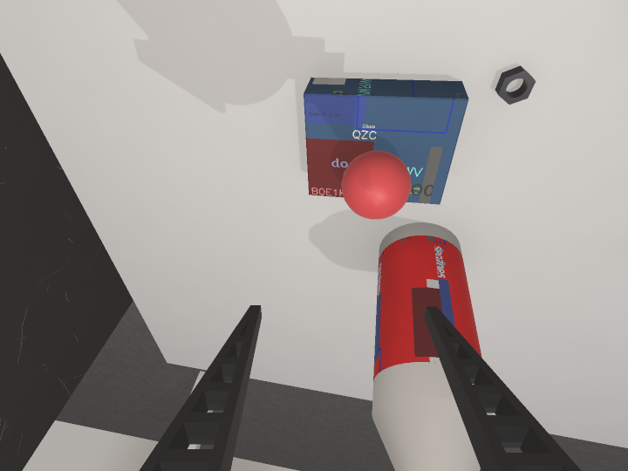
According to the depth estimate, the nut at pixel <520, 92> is 196 millimeters from the camera.
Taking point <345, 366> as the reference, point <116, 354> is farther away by 1995 millimeters.
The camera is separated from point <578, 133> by 211 millimeters.
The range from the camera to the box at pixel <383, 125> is 199 millimeters.
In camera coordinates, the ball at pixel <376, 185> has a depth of 185 millimeters.
